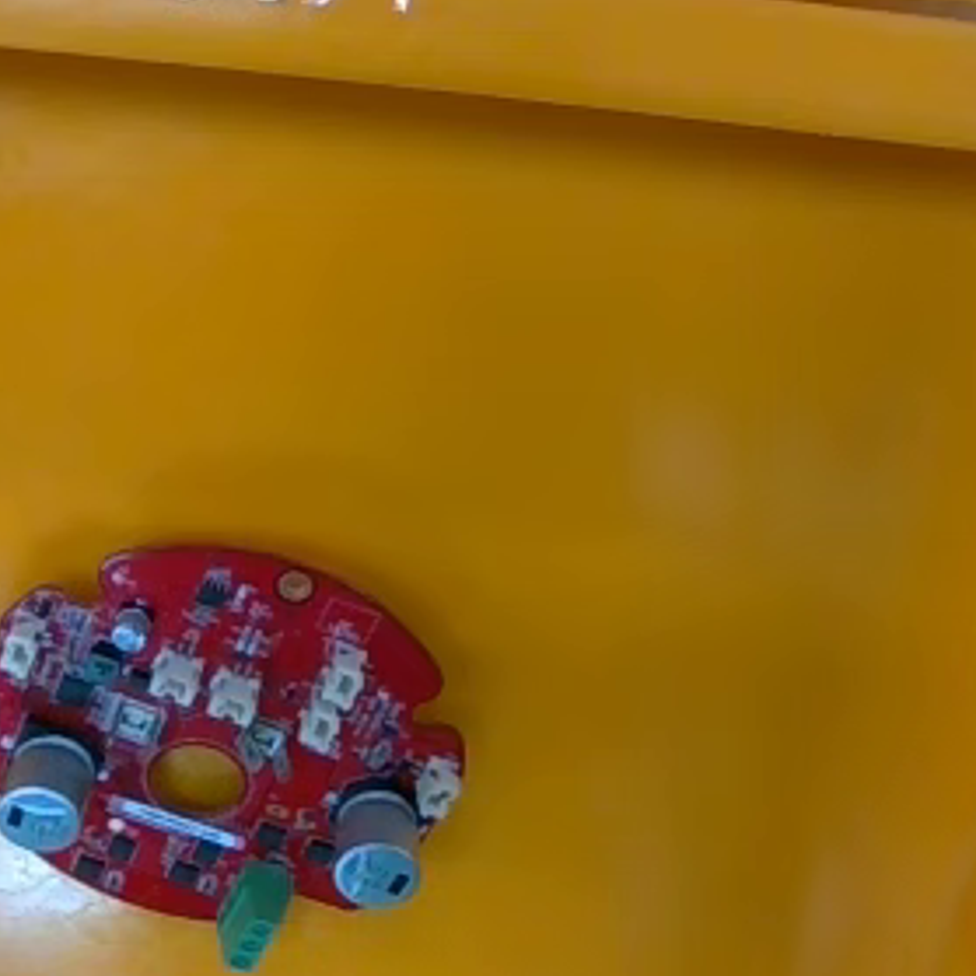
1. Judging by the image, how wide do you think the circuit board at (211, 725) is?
0.086m
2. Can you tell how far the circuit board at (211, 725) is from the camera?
0.254m
